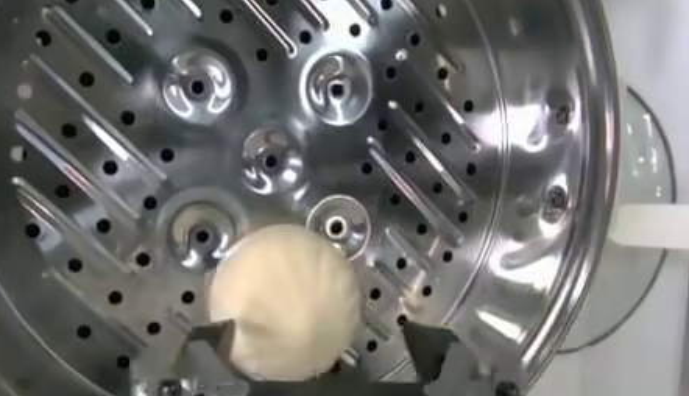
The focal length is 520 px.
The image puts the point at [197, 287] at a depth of 26cm.
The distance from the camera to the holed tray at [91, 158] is 24cm.
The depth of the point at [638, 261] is 60cm.
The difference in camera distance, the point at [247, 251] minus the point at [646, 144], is -35cm.
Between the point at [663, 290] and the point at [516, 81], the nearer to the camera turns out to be the point at [516, 81].
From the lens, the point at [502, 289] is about 29cm away.
